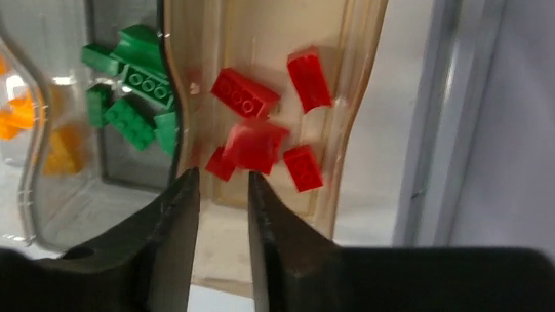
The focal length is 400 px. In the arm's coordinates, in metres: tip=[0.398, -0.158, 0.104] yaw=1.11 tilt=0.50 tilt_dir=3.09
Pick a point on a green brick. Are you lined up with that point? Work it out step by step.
Green brick: pixel (150, 85)
Spot straight below the gripper: (258, 107)
Gap right in the picture ~ -0.063 m
Gap up in the picture ~ 0.006 m
Picture right, in the arm's axes = (cos(yaw), sin(yaw)) = (cos(1.11), sin(1.11)) = (0.445, 0.896)
Picture up, in the arm's axes = (-sin(yaw), cos(yaw)) = (-0.896, 0.445)
Move = gap right * picture right + gap up * picture up = -0.063 * (0.445, 0.896) + 0.006 * (-0.896, 0.445) = (-0.033, -0.054) m
Goal = tip + move = (0.398, -0.158) + (-0.033, -0.054) = (0.365, -0.212) m
Distance to move = sqrt((-0.033)**2 + (-0.054)**2) = 0.063 m
Lined up (within 0.02 m)? 0.063 >= 0.02, so no
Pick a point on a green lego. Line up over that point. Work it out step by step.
Green lego: pixel (122, 115)
Spot straight below the gripper: (258, 107)
Gap right in the picture ~ -0.083 m
Gap up in the picture ~ -0.012 m
Picture right, in the arm's axes = (cos(yaw), sin(yaw)) = (cos(1.11), sin(1.11)) = (0.445, 0.896)
Picture up, in the arm's axes = (-sin(yaw), cos(yaw)) = (-0.896, 0.445)
Move = gap right * picture right + gap up * picture up = -0.083 * (0.445, 0.896) + (-0.012) * (-0.896, 0.445) = (-0.026, -0.080) m
Goal = tip + move = (0.398, -0.158) + (-0.026, -0.080) = (0.372, -0.238) m
Distance to move = sqrt((-0.026)**2 + (-0.080)**2) = 0.084 m
Lined up to begin with (within 0.02 m)? 0.084 >= 0.02, so no
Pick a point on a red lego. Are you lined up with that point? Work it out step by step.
Red lego: pixel (305, 69)
Spot straight below the gripper: (258, 107)
Gap right in the picture ~ 0.023 m
Gap up in the picture ~ 0.021 m
Picture right, in the arm's axes = (cos(yaw), sin(yaw)) = (cos(1.11), sin(1.11)) = (0.445, 0.896)
Picture up, in the arm's axes = (-sin(yaw), cos(yaw)) = (-0.896, 0.445)
Move = gap right * picture right + gap up * picture up = 0.023 * (0.445, 0.896) + 0.021 * (-0.896, 0.445) = (-0.009, 0.030) m
Goal = tip + move = (0.398, -0.158) + (-0.009, 0.030) = (0.389, -0.128) m
Distance to move = sqrt((-0.009)**2 + 0.030**2) = 0.031 m
Lined up (within 0.02 m)? 0.031 >= 0.02, so no
